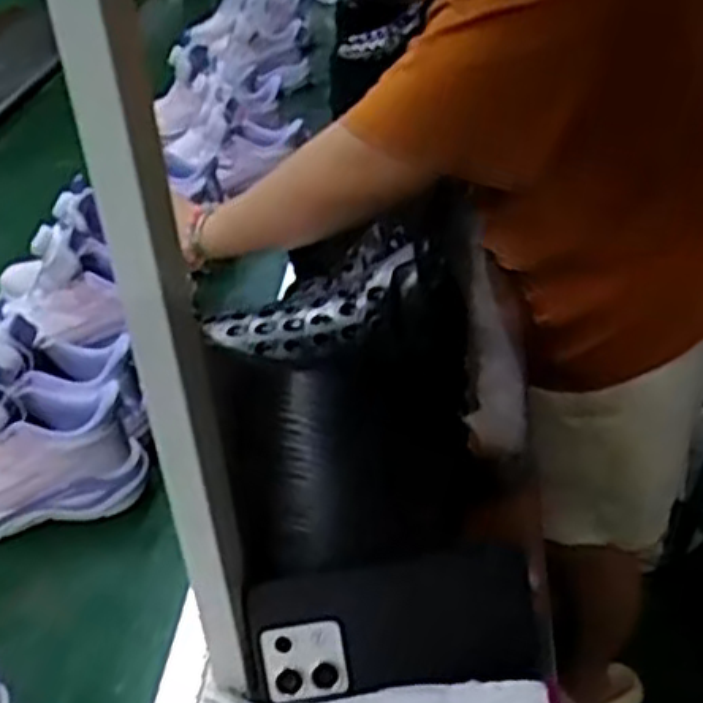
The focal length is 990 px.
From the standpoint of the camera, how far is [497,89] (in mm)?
784

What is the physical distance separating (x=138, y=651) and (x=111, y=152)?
380 mm

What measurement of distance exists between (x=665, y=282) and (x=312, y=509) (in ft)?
1.654

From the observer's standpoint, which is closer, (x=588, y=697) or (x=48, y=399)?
(x=48, y=399)

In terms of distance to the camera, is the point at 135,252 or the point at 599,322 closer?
the point at 135,252

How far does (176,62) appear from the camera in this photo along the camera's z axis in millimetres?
1519

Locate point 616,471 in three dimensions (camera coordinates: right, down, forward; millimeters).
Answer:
(280, 128, 1057)

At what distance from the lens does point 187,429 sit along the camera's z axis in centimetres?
46.8

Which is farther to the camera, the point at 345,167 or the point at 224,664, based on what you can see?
the point at 345,167

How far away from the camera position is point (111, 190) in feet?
1.330

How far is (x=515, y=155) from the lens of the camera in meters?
0.876

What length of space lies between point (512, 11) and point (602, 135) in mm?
173

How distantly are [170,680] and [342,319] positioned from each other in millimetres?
251

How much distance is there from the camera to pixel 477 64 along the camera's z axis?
2.491 ft

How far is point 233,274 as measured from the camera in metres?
1.098

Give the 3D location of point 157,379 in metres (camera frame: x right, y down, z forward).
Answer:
(-0.090, 0.013, 0.452)

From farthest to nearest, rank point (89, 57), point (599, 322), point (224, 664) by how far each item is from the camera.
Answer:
point (599, 322) > point (224, 664) > point (89, 57)

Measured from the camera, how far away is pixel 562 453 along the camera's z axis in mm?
1053

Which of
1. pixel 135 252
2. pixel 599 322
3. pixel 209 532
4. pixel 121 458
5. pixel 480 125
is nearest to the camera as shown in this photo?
pixel 135 252

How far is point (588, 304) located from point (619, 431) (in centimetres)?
15.2

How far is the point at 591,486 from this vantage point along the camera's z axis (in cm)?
107.1

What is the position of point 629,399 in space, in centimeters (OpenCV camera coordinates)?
(27.6, 4.9, 100.3)

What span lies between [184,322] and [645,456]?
28.26 inches
